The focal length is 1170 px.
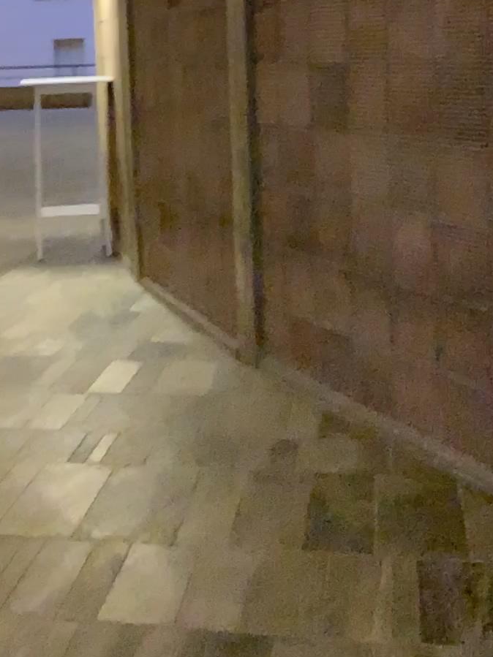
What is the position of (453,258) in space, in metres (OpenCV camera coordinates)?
(0.66, -0.23, 3.80)

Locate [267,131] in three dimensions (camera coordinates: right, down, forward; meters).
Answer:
(0.09, -0.82, 4.89)

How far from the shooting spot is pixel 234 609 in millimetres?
3038

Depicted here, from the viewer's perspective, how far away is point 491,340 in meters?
3.69

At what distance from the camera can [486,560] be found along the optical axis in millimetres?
3297

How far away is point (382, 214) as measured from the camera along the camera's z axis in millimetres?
4143

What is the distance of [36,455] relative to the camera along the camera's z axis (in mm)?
4075

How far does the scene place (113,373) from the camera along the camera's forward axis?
4989 mm

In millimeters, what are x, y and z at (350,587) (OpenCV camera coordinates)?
(259, 654, 3150)

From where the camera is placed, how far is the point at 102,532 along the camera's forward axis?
3.48 m

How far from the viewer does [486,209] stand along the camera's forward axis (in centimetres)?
361

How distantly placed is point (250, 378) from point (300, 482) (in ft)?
3.70

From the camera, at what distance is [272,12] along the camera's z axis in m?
4.68
